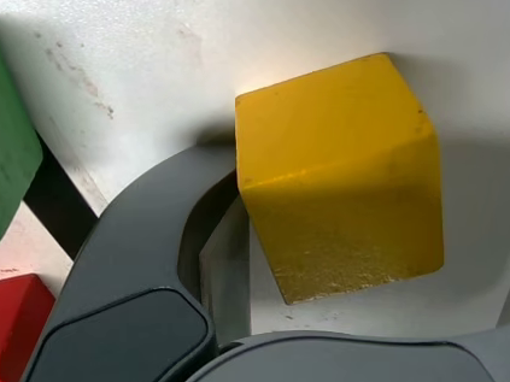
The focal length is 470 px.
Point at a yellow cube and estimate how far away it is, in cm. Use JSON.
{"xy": [340, 170], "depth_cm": 8.9}
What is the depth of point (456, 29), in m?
0.11
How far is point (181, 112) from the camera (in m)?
0.12
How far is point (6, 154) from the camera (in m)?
0.11
